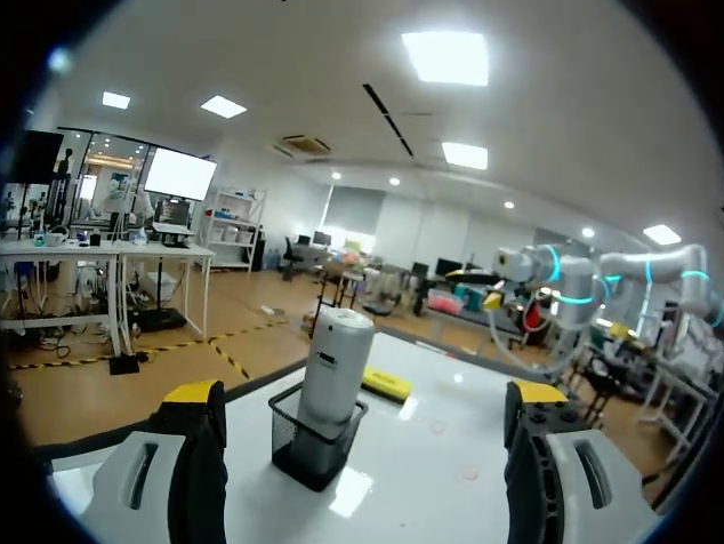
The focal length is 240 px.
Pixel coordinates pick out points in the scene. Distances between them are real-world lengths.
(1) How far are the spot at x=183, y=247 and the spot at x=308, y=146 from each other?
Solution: 3.25 m
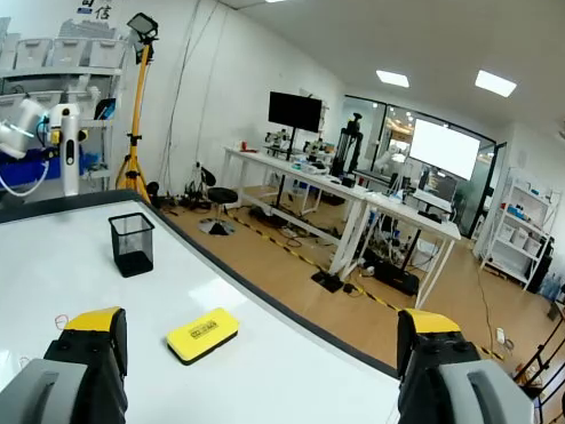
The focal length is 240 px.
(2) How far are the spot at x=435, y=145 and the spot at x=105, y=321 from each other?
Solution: 2.20 m
